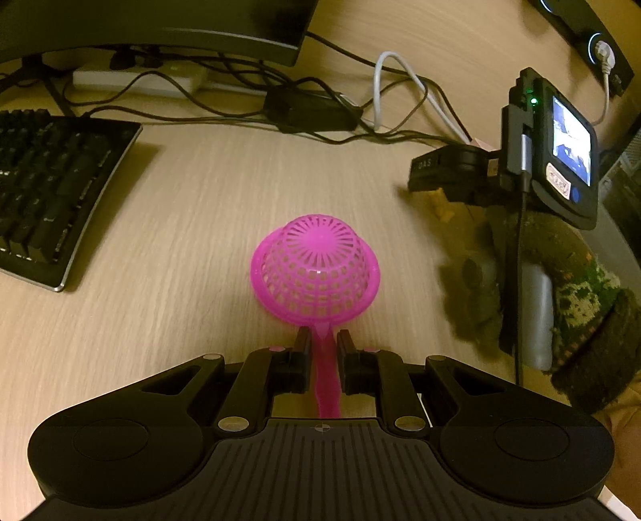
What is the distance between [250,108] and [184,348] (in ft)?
0.91

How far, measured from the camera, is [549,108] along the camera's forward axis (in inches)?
4.93

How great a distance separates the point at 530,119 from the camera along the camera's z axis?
13.2 cm

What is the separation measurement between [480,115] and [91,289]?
1.686 feet

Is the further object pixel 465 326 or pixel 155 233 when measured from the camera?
pixel 465 326

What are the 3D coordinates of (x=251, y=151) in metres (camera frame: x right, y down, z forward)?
(-0.066, -0.107, 0.264)

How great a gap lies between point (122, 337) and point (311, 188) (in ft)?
0.63

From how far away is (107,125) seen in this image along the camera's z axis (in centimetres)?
16.4

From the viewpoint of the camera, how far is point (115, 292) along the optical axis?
0.15 metres

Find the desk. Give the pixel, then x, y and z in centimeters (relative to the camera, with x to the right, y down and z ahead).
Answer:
(208, 209), at (-8.2, -4.1, 20.7)

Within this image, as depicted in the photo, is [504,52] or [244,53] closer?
[244,53]

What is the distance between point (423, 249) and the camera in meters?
0.26

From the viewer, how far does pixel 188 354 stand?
14.4 centimetres

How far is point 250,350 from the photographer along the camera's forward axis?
0.16m

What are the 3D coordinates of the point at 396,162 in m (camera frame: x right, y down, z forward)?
(0.093, -0.127, 0.348)

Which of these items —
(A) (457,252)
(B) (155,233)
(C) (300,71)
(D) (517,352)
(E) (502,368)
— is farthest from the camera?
(C) (300,71)

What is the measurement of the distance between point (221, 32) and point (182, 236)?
6.56 inches

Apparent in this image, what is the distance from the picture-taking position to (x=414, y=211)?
0.29 m
